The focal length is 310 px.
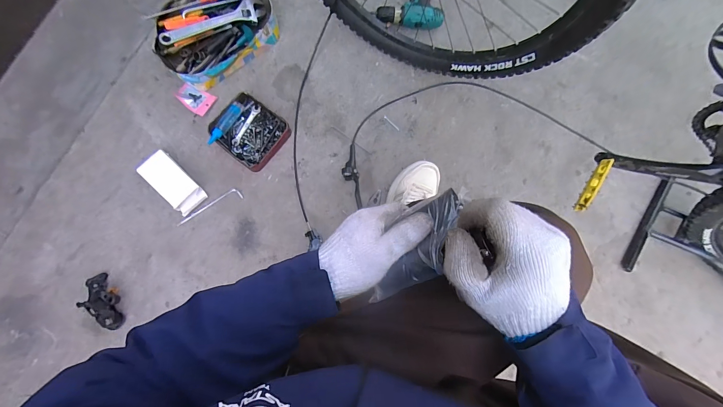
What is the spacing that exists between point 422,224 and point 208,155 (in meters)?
0.700

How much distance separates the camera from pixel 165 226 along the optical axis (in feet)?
2.582

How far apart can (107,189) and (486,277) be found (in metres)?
0.916

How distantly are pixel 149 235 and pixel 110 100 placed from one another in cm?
36.9

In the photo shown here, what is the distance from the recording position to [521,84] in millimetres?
902

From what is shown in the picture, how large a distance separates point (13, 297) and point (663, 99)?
6.009 feet

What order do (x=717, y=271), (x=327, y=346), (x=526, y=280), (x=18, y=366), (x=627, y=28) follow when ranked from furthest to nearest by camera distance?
1. (x=627, y=28)
2. (x=717, y=271)
3. (x=18, y=366)
4. (x=327, y=346)
5. (x=526, y=280)

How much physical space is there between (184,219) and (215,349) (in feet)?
1.960

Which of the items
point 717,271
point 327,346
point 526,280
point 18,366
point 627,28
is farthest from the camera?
point 627,28

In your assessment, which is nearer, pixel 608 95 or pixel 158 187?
pixel 158 187

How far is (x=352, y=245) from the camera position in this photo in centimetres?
31.9

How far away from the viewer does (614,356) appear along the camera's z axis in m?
0.277

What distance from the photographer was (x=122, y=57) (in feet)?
2.671

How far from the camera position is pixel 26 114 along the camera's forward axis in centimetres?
79.2

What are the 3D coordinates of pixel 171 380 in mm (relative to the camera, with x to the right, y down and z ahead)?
(-165, 153, 271)

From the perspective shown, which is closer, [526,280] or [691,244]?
[526,280]

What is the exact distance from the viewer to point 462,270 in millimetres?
256

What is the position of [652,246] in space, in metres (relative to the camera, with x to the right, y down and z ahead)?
(0.796, 0.117, 0.855)

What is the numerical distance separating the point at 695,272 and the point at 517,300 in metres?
0.996

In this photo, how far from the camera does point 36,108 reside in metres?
0.798

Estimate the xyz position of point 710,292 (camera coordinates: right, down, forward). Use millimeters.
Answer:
(953, 242, 854)

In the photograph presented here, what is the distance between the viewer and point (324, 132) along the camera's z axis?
0.853 m

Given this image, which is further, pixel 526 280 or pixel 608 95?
pixel 608 95
